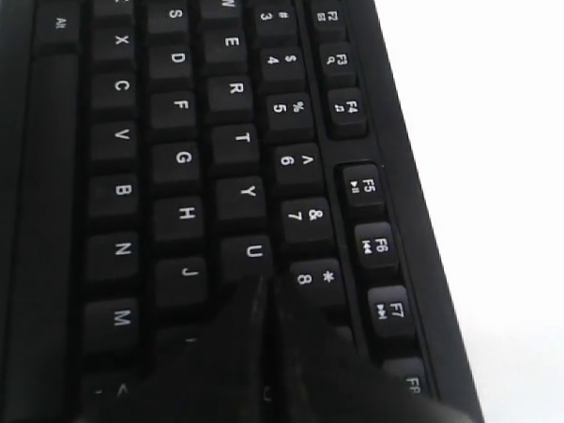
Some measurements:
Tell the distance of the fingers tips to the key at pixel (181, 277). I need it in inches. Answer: 1.1 in
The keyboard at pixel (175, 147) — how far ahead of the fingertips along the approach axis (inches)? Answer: 1.7 in
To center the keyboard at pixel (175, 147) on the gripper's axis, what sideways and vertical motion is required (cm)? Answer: Left: 2.9 cm, up: 3.8 cm
